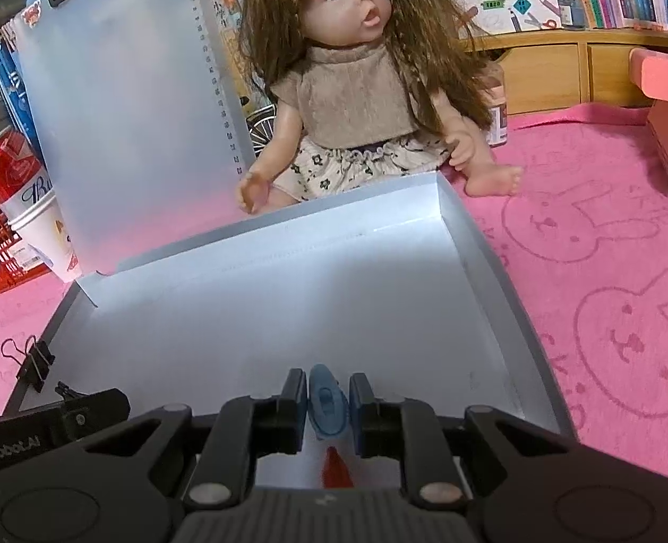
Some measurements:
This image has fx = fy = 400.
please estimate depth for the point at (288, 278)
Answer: About 24.3 centimeters.
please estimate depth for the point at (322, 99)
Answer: About 27.8 centimeters.
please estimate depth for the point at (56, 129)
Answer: About 30.7 centimeters.
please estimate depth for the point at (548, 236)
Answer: About 21.6 centimeters.
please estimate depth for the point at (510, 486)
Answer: About 5.4 centimeters.
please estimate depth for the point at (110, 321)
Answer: About 26.7 centimeters.
